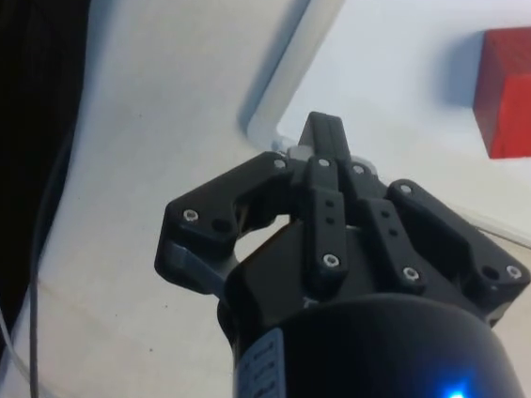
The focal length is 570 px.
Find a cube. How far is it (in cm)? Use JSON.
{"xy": [516, 93], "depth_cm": 27.5}
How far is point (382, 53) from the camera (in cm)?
32.5
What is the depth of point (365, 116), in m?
0.35
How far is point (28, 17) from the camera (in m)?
1.04
